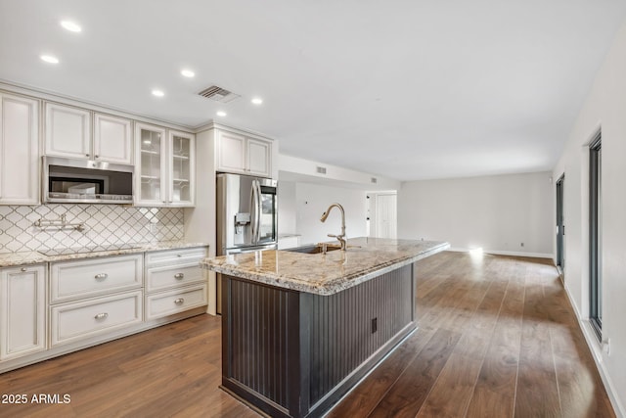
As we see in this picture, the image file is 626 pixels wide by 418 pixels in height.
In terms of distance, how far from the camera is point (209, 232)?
3.64m

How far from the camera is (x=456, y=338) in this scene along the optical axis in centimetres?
298

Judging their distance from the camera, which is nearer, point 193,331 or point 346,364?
point 346,364

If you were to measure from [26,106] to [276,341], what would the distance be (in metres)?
2.97

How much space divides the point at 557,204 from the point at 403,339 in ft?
18.7

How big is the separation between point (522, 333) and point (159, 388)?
11.2 feet

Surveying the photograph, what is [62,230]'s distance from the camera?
3043 mm

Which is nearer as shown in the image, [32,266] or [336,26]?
[336,26]

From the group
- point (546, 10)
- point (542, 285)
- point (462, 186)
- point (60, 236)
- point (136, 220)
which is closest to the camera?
point (546, 10)

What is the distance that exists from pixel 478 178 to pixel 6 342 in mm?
10207

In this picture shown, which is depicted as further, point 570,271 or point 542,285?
point 542,285

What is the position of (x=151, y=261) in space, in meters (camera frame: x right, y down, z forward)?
(-1.74, 0.57, 3.20)

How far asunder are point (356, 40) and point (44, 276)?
311cm

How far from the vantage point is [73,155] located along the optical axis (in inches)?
113

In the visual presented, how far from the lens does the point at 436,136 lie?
4309 millimetres

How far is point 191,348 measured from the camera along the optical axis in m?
2.78

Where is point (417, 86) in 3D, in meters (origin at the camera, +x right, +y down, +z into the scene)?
(0.92, -1.08, 2.62)

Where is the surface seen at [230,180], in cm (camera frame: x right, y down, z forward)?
(-99, -34, 357)

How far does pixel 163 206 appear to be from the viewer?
3541 mm

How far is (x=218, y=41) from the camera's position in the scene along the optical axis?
1953 mm

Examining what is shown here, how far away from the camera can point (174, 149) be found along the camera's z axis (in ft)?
12.1

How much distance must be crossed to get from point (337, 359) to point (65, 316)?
2.44 metres

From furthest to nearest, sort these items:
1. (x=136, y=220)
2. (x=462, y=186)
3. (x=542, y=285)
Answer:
(x=462, y=186), (x=542, y=285), (x=136, y=220)
